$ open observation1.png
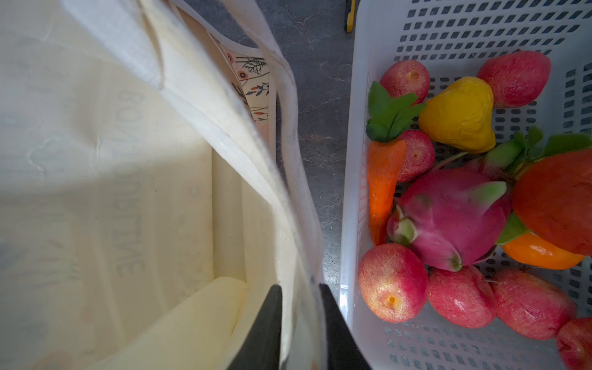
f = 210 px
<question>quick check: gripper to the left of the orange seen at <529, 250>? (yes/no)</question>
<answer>yes</answer>
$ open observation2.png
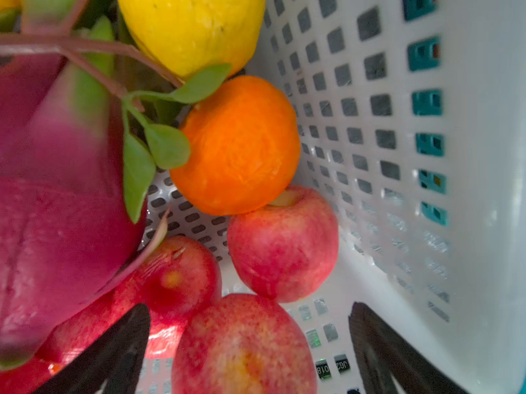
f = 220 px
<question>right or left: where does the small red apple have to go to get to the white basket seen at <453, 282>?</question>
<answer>right</answer>
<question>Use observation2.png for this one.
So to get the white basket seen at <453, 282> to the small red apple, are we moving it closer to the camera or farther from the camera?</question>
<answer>farther</answer>
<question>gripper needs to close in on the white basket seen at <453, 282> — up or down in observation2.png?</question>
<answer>up</answer>
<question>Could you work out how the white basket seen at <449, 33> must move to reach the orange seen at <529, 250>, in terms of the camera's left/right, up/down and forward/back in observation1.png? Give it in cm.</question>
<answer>6.1 right, 21.1 down and 2.3 back</answer>
